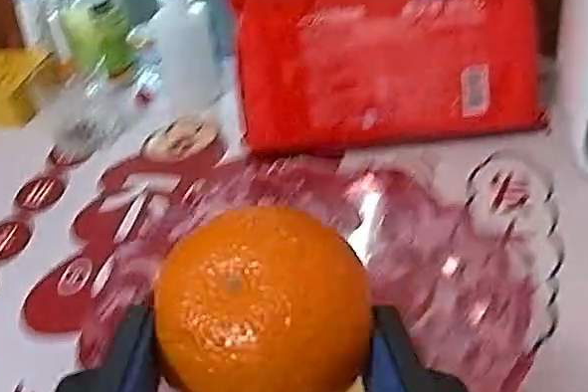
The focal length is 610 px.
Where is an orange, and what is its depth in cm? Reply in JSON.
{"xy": [260, 301], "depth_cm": 10.0}
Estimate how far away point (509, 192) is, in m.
0.499
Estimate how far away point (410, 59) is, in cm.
51.4
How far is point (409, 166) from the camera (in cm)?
54.4
